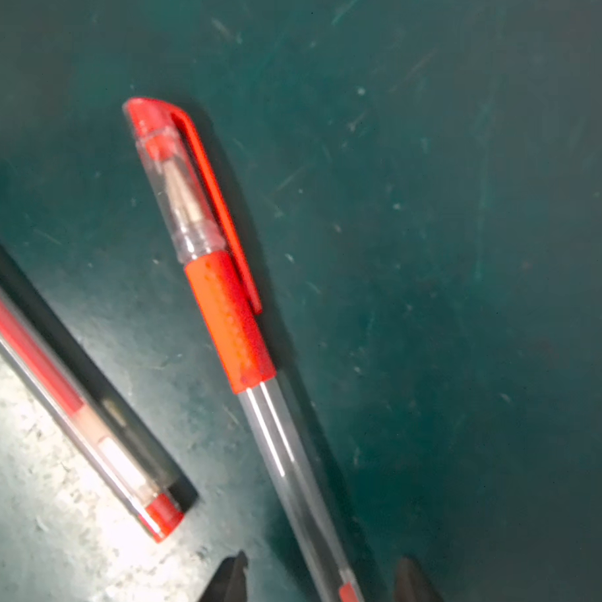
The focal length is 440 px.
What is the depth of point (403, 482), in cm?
11.0
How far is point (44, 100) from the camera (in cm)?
11.4
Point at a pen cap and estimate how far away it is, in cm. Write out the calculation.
Location: (161, 149)
Edge pixels: (144, 98), (204, 256)
Size in pixels = √((204 - 144)² + (256 - 98)²) = 169 px
True size ≈ 3.7 cm
Distance = focal length · true size / size in pixels = 440 · 3.7 / 169 = 9.6 cm
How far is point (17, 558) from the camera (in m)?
0.117
